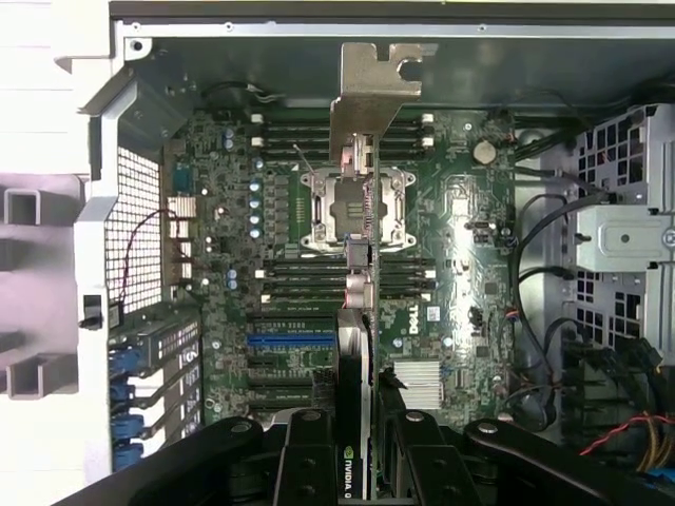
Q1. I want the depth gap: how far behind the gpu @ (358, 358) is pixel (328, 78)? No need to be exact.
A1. about 166mm

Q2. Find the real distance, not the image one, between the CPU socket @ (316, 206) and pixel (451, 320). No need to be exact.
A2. about 160mm

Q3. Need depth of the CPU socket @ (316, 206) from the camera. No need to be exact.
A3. about 368mm

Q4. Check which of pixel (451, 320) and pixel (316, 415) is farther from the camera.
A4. pixel (451, 320)

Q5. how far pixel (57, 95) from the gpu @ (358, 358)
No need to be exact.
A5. about 414mm

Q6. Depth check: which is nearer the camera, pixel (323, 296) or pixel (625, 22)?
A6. pixel (625, 22)

